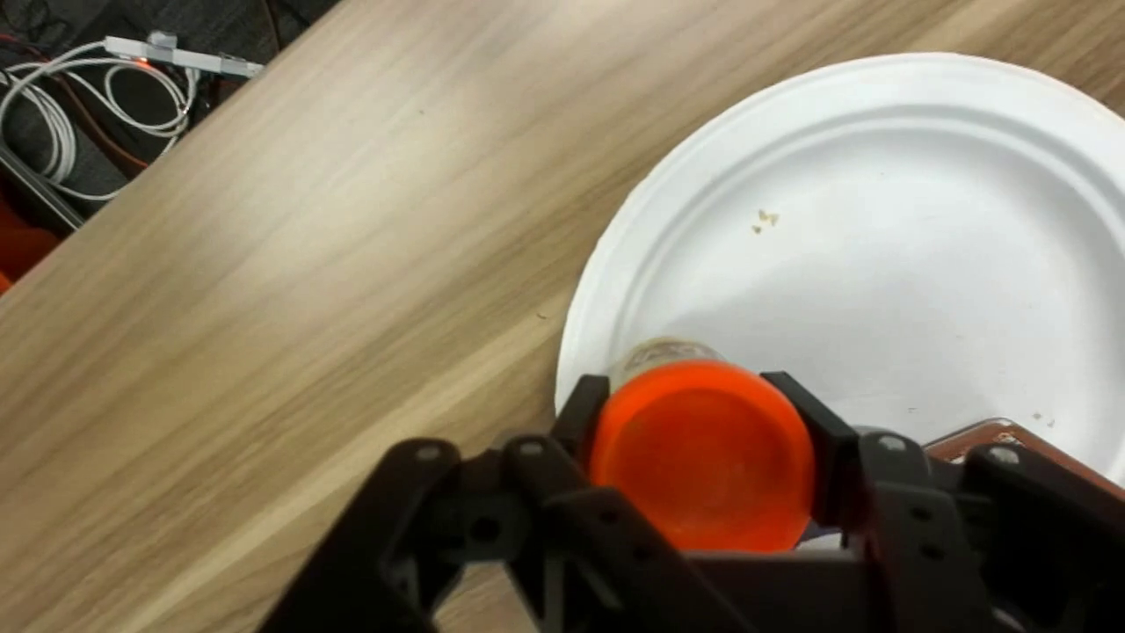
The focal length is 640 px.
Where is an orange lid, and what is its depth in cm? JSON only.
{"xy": [703, 458], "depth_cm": 15.0}
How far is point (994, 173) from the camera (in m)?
0.209
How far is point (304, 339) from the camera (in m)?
0.235
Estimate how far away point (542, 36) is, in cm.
20.9
